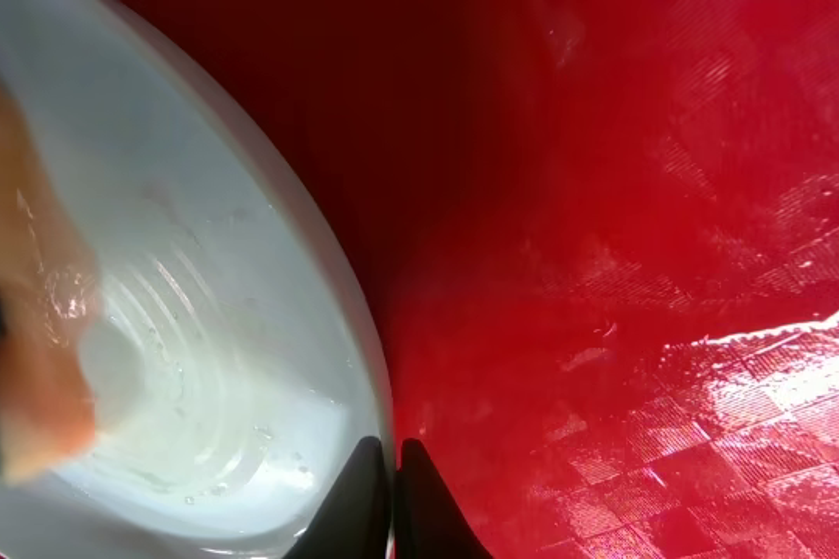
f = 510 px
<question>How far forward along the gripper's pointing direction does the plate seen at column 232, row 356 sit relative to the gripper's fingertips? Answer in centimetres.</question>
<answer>2.2 cm.</answer>
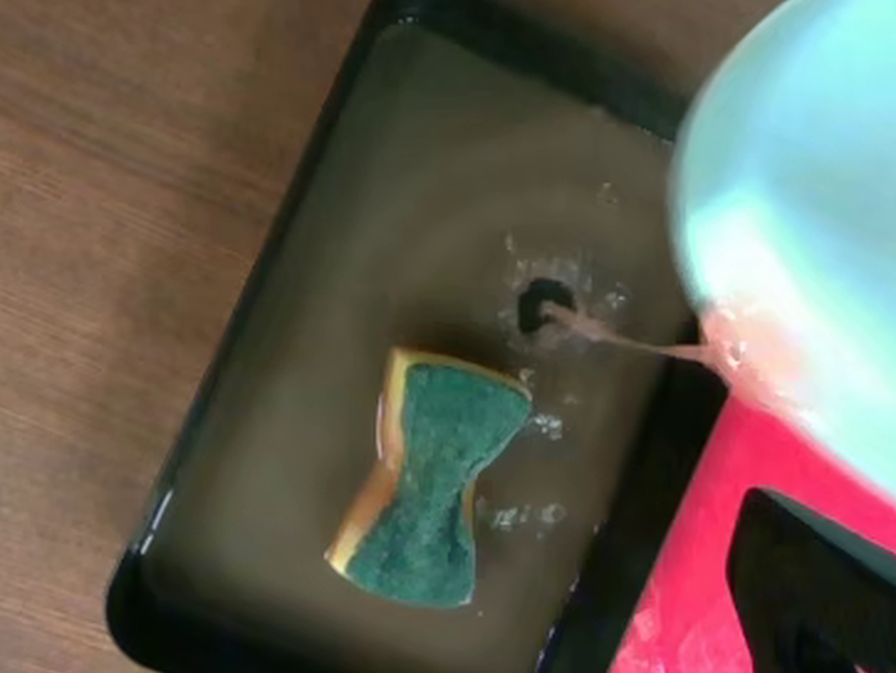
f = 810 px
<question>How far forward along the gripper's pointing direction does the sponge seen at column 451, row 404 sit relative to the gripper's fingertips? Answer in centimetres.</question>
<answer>17.8 cm.</answer>
